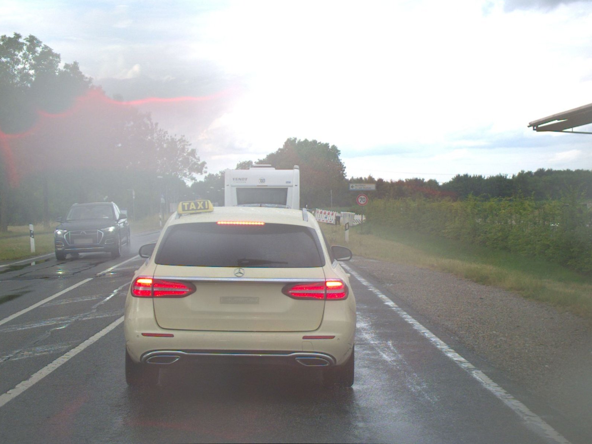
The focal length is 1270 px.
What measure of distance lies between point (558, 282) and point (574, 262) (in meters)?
5.91

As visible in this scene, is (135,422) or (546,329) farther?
(546,329)

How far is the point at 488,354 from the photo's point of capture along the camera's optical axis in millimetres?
13436

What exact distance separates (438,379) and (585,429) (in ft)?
7.31

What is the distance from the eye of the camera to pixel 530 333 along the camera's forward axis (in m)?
16.3

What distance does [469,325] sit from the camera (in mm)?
16871

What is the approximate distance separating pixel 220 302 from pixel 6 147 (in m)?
61.5

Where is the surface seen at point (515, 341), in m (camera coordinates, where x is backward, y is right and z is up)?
(-15.12, 2.61, -1.41)

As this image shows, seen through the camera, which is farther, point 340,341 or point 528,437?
point 340,341

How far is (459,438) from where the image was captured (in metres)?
8.27

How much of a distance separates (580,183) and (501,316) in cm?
1438

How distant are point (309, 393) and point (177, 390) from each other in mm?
1131

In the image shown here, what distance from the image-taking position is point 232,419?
9.06m

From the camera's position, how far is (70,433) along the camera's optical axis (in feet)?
27.6

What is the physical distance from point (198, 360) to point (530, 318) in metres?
9.90

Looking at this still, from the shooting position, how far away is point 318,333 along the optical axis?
30.2 feet

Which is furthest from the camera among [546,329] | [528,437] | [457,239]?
[457,239]

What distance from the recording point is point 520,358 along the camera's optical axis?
13.1 metres

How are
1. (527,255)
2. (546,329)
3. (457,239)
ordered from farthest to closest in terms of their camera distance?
(457,239)
(527,255)
(546,329)

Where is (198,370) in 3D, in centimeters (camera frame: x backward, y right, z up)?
(-908, -70, -106)

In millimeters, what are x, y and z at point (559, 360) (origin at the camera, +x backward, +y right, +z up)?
(-13048, 2699, -1414)

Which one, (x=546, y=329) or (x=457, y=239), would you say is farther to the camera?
(x=457, y=239)

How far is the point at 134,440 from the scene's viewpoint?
8.85 m
